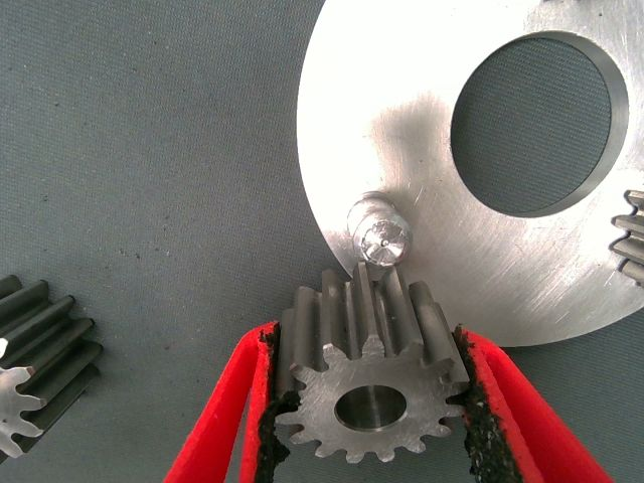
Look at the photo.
Q: Kindly provide the distance between the bare steel pin at (379,234) and the smaller gear at (367,397).
A: 3.8 centimetres
Q: What is the depth value of the bare steel pin at (379,234)?
A: 9.4 centimetres
Q: i need the depth for the round silver plate at (433,121)
A: 10.9 centimetres
Q: What's the z-distance of the smaller gear at (367,397) from the camera?
A: 9.0 centimetres
Q: camera to the spot at (341,438) distance pls
A: 8.5 centimetres
